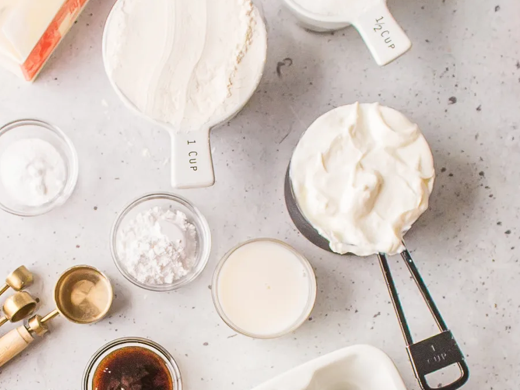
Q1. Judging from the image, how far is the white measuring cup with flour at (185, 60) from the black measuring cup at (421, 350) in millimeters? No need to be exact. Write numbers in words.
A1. two hundred fifteen millimetres

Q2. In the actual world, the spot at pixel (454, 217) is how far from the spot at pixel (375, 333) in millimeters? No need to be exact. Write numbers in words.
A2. eighty-nine millimetres

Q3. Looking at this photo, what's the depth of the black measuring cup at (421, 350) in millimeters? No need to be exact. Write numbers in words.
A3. five hundred twenty-two millimetres

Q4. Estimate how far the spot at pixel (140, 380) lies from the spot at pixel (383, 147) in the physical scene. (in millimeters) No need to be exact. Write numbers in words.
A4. two hundred one millimetres

